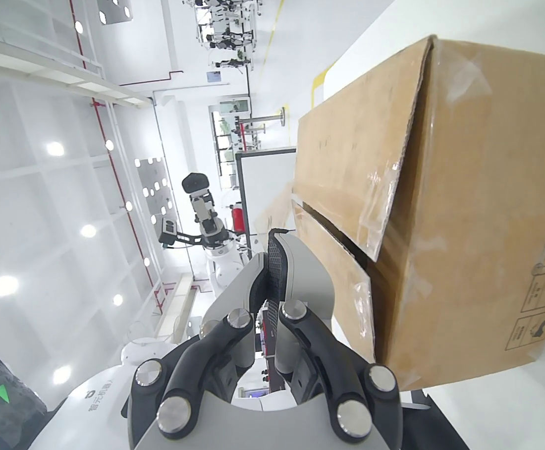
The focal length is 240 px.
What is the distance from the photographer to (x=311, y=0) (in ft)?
7.403

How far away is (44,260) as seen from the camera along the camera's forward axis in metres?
3.594

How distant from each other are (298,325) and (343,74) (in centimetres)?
68.5

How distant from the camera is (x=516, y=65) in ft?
0.421

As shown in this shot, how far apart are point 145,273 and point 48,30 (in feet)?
16.978

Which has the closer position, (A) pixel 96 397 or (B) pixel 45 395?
(A) pixel 96 397

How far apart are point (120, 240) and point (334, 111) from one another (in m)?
6.202

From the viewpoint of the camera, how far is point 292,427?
0.057m

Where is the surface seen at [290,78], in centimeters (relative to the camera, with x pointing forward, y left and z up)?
(315.3, -22.4, 185.6)

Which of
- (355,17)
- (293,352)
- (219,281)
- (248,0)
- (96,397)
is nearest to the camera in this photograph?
(293,352)

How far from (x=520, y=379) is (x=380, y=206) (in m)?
0.255

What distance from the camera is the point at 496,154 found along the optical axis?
0.143 meters

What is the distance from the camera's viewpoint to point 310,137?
0.331m

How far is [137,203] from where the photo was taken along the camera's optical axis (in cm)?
580.0

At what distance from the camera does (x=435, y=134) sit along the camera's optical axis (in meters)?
0.135

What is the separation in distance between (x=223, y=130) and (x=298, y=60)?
322.4 cm

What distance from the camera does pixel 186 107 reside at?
542.2 centimetres

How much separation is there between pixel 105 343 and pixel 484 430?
5703mm

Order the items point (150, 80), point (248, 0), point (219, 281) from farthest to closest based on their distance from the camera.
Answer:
point (150, 80) → point (248, 0) → point (219, 281)

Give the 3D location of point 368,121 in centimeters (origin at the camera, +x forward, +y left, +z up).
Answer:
(17.9, -7.0, 7.3)

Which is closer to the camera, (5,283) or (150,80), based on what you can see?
(5,283)

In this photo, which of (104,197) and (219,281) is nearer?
(219,281)

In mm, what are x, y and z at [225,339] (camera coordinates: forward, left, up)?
(76, 15, -38)
